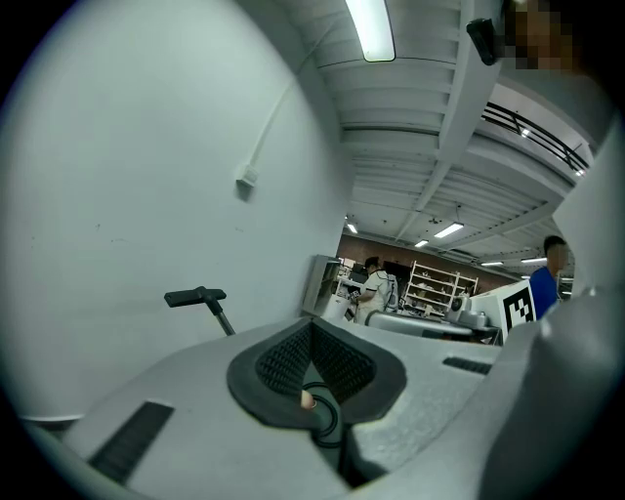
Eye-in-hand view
By how much does the camera's distance to the spot at x=358, y=177 exceed its distance to the spot at x=309, y=203?
Approximately 1.23 m
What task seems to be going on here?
It isn't clear from this photo what task is being done.
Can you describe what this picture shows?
A fisheye view of a workshop-like room with a pale wall, a grey surface holding a dark padded V-shaped piece up close, and people, shelves and ceiling lights in the background.
Please report the distance between the lens and the spot at x=323, y=267.
Approximately 1.50 m
Given the spot at x=241, y=190 and the point @ x=196, y=296, return the one closer to the camera.
The point @ x=196, y=296
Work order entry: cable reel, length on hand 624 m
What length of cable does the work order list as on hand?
The work order lists 624 m of cable on hand.
Judging from the image, how far is the point @ x=196, y=296 from the spot at x=241, y=190?
Approximately 0.52 m
